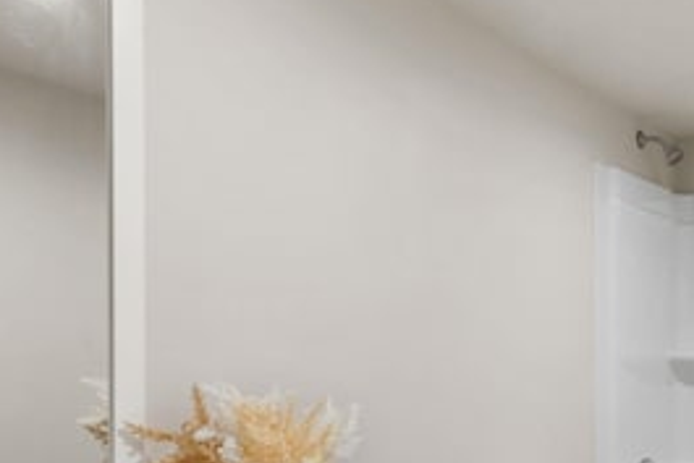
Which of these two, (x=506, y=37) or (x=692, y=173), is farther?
(x=692, y=173)

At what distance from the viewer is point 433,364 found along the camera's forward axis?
2.08 m

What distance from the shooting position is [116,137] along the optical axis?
1501mm

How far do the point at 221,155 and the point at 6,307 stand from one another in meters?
0.52

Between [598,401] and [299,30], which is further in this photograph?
[598,401]

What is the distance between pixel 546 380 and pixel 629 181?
982 mm

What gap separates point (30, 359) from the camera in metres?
1.36

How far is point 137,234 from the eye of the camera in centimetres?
149

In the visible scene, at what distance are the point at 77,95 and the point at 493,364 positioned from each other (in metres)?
1.36

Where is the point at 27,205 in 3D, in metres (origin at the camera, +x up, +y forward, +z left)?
(0.03, 1.40, 0.52)

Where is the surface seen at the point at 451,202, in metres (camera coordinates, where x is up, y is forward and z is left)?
(0.07, 2.23, -0.31)

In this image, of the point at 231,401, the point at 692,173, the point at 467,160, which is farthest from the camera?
the point at 692,173

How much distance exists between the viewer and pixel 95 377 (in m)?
1.42

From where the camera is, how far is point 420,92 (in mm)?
2182

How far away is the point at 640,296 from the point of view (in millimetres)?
3036

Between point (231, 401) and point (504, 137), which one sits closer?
point (231, 401)

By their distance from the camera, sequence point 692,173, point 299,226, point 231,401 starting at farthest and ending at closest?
point 692,173 > point 299,226 > point 231,401

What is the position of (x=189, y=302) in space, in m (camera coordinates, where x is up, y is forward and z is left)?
(-0.15, 1.56, 0.30)

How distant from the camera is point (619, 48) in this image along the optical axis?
8.42ft

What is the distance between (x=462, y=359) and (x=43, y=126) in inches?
48.5

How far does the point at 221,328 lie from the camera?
1607 mm

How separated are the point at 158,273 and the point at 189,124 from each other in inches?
12.0

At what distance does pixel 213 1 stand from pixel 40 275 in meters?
0.67
